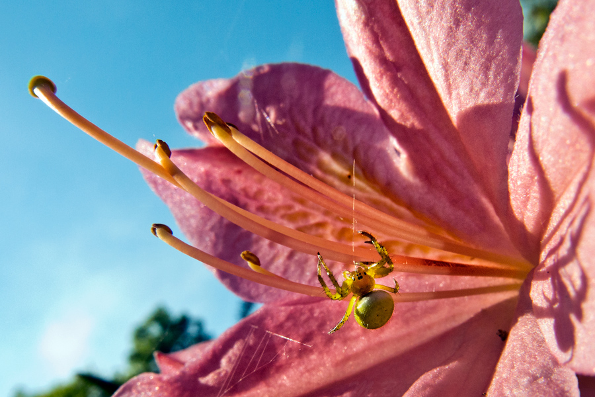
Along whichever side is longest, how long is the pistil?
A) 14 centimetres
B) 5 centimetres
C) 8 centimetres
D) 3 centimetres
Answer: B) 5 centimetres
